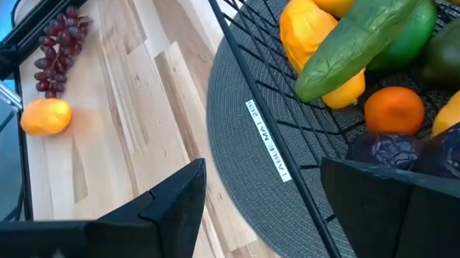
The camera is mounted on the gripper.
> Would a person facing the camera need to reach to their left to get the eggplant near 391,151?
Yes
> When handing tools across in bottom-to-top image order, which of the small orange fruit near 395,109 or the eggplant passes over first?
The eggplant
